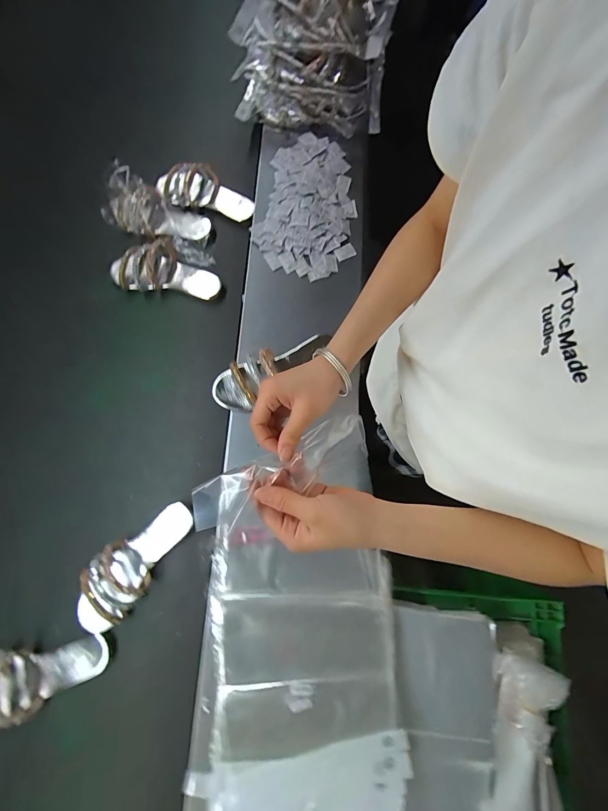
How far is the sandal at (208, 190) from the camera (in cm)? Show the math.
Endpoints: (158, 178), (254, 203)
Actual span ≈ 22.5 cm
Span in pixels = √((254 - 158)² + (203 - 178)²) = 99 px
Focal length ≈ 330 px
Distance = focal length · actual span / span in pixels = 330 · 22.5 / 99 = 75.0 cm
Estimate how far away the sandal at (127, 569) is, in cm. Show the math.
Endpoints: (179, 501), (80, 625)
Actual span ≈ 27.1 cm
Span in pixels = √((179 - 80)² + (625 - 501)²) = 159 px
Distance = focal length · actual span / span in pixels = 330 · 27.1 / 159 = 56.2 cm
